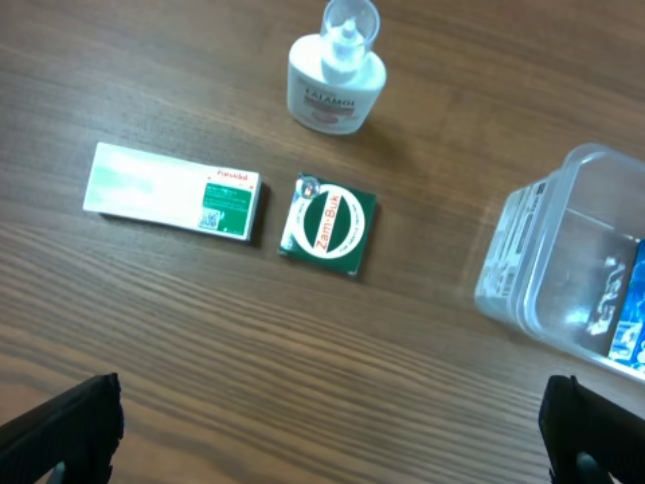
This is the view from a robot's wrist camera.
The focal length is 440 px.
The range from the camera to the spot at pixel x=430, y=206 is 0.362 m.
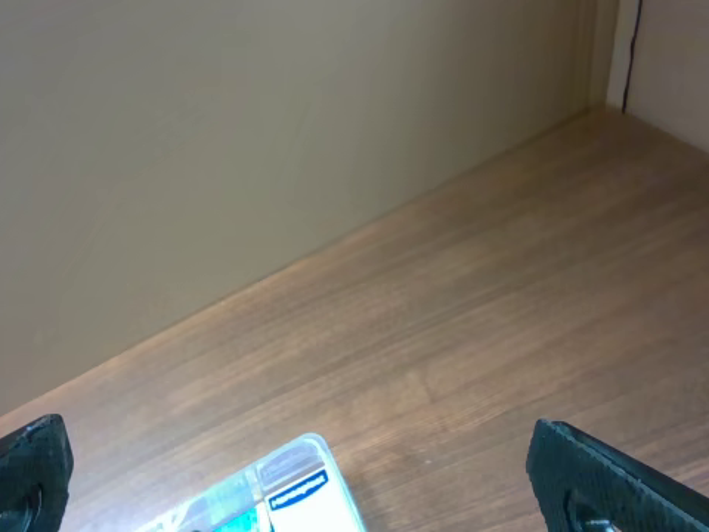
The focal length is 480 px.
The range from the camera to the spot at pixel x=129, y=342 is 0.800 m.
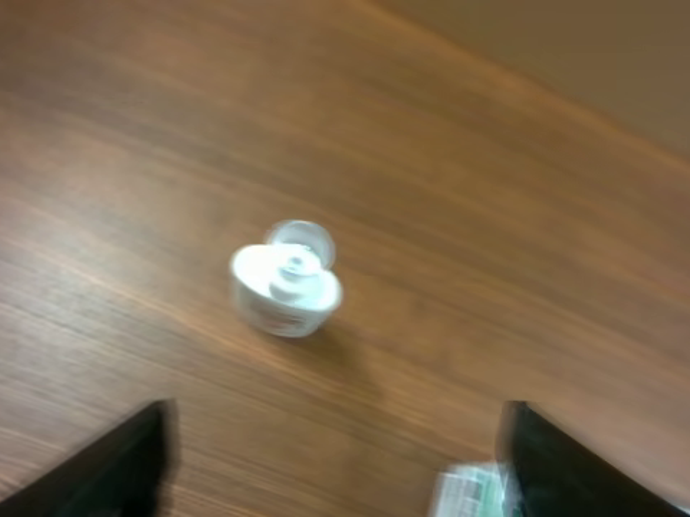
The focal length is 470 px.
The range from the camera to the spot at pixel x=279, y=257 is 0.237 m.
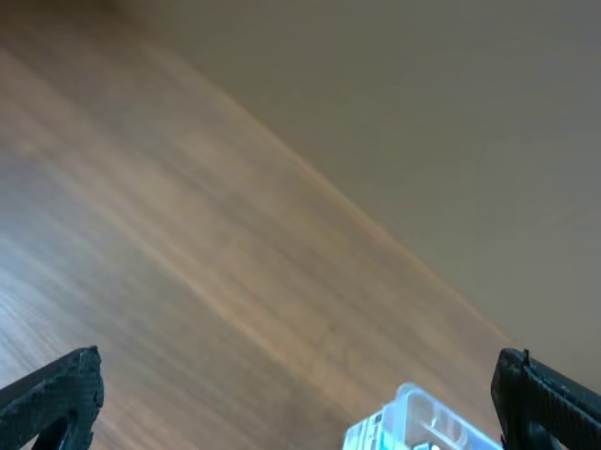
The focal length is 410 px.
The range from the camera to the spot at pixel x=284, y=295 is 0.497 m.
